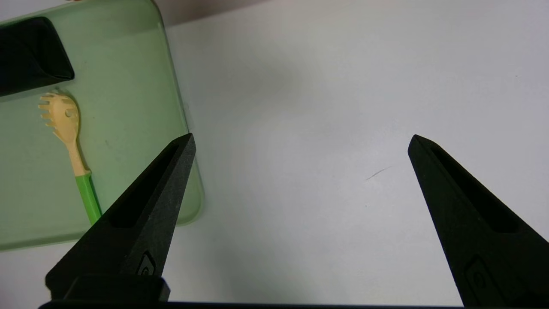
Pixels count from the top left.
I want to know how far the spot at pixel (x=406, y=158) is from the spot at pixel (x=164, y=127).
A: 13.7 cm B: 6.8 cm C: 27.7 cm
Answer: C
Estimate how far from the lens the spot at pixel (x=437, y=295) is.
A: 15.7 cm B: 32.9 cm
Answer: B
Of the two, the spot at pixel (x=52, y=183) and the spot at pixel (x=228, y=28), which one is farther back?
A: the spot at pixel (x=228, y=28) B: the spot at pixel (x=52, y=183)
Answer: B
If I drew a straight line from the spot at pixel (x=67, y=153) to the spot at pixel (x=228, y=28), how long would it be?
A: 38.4 cm B: 25.2 cm
Answer: B
Give the depth of the spot at pixel (x=67, y=153) relative to the camera.
A: 58.8 cm B: 34.2 cm C: 101.2 cm
Answer: B
